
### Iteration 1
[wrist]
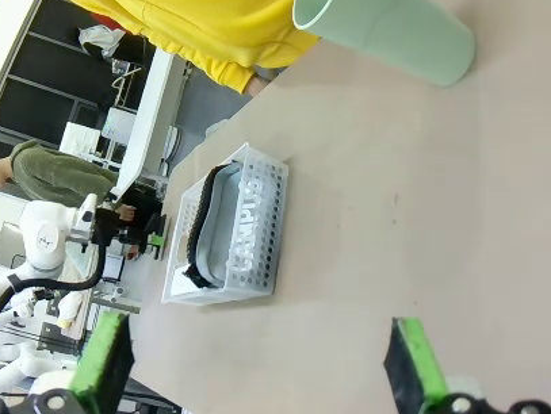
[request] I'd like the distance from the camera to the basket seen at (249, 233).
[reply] roughly 0.652 meters
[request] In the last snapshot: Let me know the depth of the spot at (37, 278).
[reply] roughly 1.033 meters
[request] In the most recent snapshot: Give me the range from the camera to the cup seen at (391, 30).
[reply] roughly 0.383 meters

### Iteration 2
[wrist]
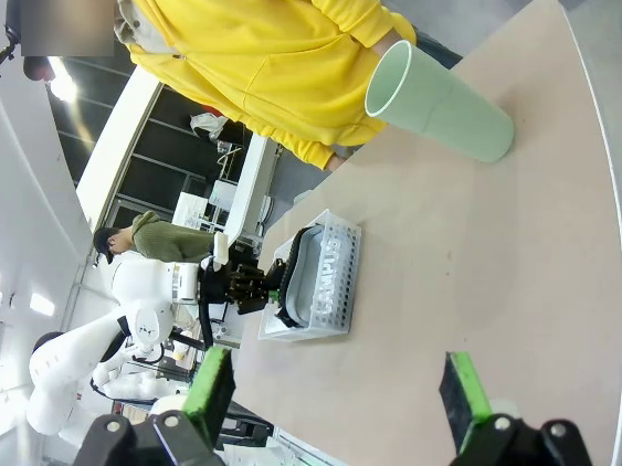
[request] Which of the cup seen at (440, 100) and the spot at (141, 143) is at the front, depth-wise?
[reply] the cup seen at (440, 100)
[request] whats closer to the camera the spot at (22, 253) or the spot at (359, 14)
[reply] the spot at (359, 14)
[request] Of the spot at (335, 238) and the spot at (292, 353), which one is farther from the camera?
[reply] the spot at (292, 353)
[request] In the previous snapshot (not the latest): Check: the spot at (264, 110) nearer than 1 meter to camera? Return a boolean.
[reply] true
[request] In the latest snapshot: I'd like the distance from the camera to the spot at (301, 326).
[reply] roughly 0.625 meters
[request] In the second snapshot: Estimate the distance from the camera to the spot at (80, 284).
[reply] roughly 5.617 meters
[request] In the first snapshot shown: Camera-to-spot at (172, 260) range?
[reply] roughly 0.880 meters
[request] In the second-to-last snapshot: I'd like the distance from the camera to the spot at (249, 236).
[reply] roughly 0.649 meters
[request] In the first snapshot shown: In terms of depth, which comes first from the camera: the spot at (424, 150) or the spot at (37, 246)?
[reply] the spot at (424, 150)
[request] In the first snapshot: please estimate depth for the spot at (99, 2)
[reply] roughly 0.787 meters
